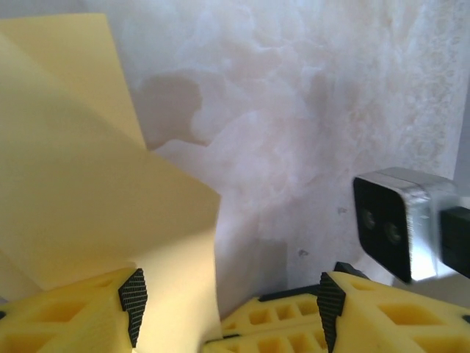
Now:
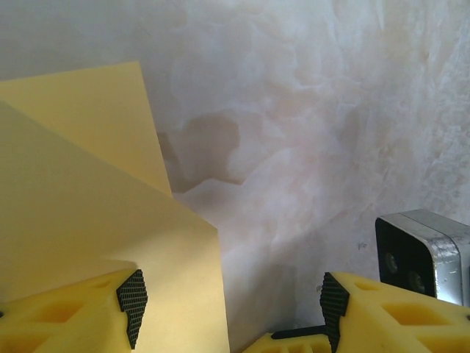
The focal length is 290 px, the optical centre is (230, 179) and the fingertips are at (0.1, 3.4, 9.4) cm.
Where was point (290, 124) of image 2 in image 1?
[253, 86]
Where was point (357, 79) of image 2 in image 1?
[320, 42]
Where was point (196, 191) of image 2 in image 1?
[162, 152]
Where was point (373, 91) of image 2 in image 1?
[338, 55]
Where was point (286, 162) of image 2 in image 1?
[253, 125]
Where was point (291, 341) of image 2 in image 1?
[278, 302]
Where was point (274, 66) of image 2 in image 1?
[230, 27]
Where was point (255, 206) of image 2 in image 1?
[225, 168]
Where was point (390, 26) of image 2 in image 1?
out of view
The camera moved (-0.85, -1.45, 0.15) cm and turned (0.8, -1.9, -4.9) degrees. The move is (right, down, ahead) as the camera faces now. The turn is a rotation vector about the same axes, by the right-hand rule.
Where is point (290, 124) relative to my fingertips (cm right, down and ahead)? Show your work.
Same point in image 1: (253, 86)
Lens distortion: small
With the camera's turn undone = (253, 86) rotated by (-0.8, 1.9, 4.9) degrees = (270, 93)
Parallax in y = 93 - 124 = -31 px
Pixels from centre = 93 - 179 = -86 px
Depth = (focal length · move down - pixels from centre · move ahead) / parallax = (290 · (-1.45) - (-86) · 0.15) / (-31) = (-420.5 - (-12.9)) / (-31) = -407.6 / (-31) = 13.1 cm
Right of the camera = (x - centre x) · depth / focal length = (290 - 230) · 13.1 / 290 = 2.7 cm
Down from the camera = (y - centre y) · depth / focal length = (124 - 179) · 13.1 / 290 = -2.5 cm
Offset = (right, down, depth) - fingertips = (2.7, -2.5, 13.1) - (0.1, 3.4, 9.4) = (2.6, -5.9, 3.7) cm
Between the fingers? no
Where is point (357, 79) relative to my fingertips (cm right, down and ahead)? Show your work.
Same point in image 1: (320, 42)
Lens distortion: small
With the camera's turn undone = (320, 42) rotated by (-0.8, 1.9, 4.9) degrees = (341, 54)
Parallax in y = 54 - 79 = -25 px
Pixels from centre = 54 - 179 = -125 px
Depth = (focal length · move down - pixels from centre · move ahead) / parallax = (290 · (-1.45) - (-125) · 0.15) / (-25) = (-420.5 - (-18.75)) / (-25) = -401.75 / (-25) = 16.1 cm
Right of the camera = (x - centre x) · depth / focal length = (357 - 230) · 16.1 / 290 = 7.1 cm
Down from the camera = (y - centre y) · depth / focal length = (79 - 179) · 16.1 / 290 = -5.6 cm
Offset = (right, down, depth) - fingertips = (7.1, -5.6, 16.1) - (0.1, 3.4, 9.4) = (7.0, -9.0, 6.7) cm
Between the fingers? no
